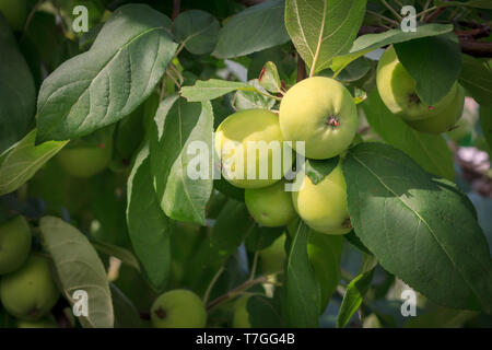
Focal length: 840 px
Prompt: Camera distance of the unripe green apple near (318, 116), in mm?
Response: Approx. 414 millimetres.

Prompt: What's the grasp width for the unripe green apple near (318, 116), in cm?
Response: Approx. 4.1 centimetres.

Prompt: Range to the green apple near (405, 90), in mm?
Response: Approx. 459 millimetres.

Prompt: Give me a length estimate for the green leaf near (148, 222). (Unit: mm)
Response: Approx. 78 millimetres.

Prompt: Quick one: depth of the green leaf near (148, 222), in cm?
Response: Approx. 47.9 centimetres.

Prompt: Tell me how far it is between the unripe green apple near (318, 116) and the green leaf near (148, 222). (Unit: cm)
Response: Approx. 12.5 centimetres.

